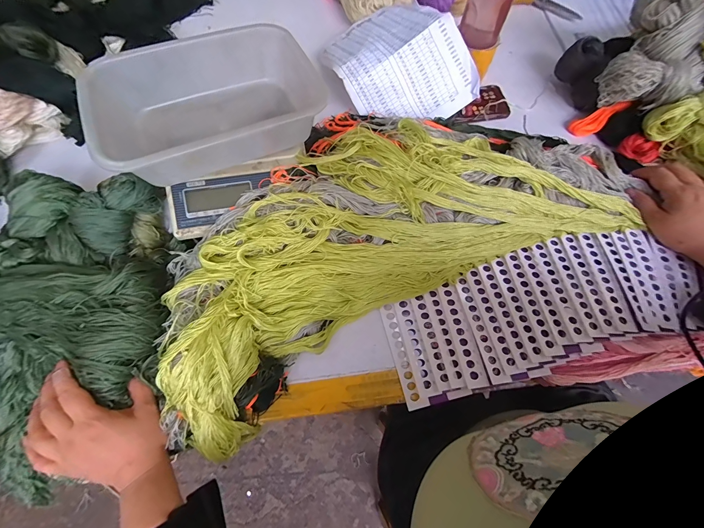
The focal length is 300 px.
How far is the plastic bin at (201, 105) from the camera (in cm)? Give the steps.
Opposite edges: (84, 136), (323, 79)
True size ≈ 33.9 cm
Size in the image = √((323 − 84)² + (136 − 79)²) = 246 px
Distance = focal length × true size ÷ size in the image = 300 × 33.9 ÷ 246 = 41.3 cm
